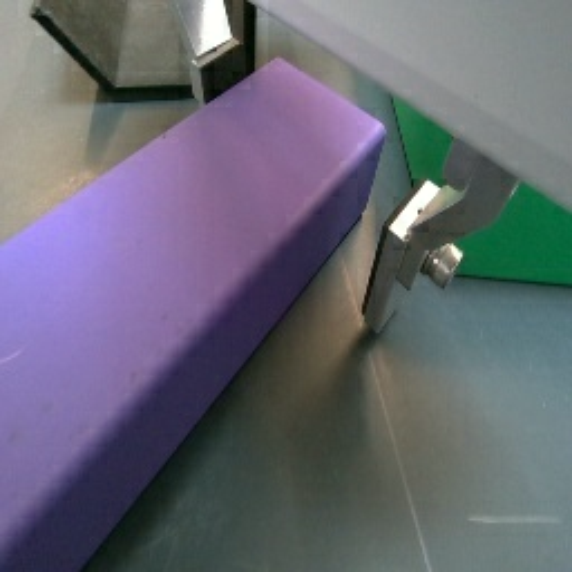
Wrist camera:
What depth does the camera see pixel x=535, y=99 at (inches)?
Depth: 2.2 in.
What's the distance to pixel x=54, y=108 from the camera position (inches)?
I'd say 7.3 in.
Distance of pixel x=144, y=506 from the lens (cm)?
It's 10.0 cm away.
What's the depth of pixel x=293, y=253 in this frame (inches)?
Approximately 4.5 in.
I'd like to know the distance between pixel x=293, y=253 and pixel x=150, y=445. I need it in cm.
It comes to 6.0 cm.
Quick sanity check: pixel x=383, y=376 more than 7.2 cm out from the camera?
yes
